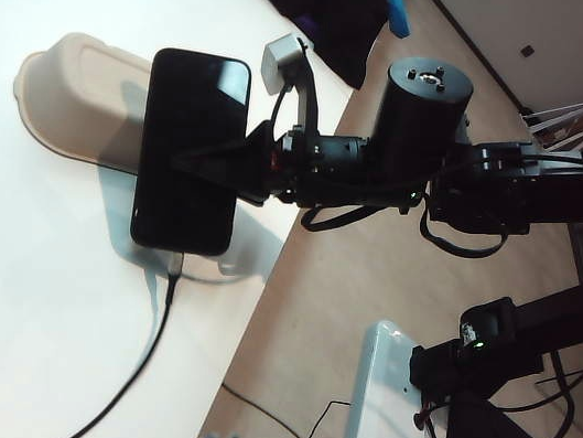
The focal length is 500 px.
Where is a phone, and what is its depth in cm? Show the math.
Pixel: (198, 91)
Edge pixels: (178, 251), (204, 54)
Size in the image = √((204 - 178)² + (251 - 54)²) = 199 px
True size ≈ 16.7 cm
Depth = focal length · true size / size in the image = 500 · 16.7 / 199 = 42.0 cm
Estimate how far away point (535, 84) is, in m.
3.47
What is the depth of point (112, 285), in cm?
40.8
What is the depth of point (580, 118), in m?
3.43
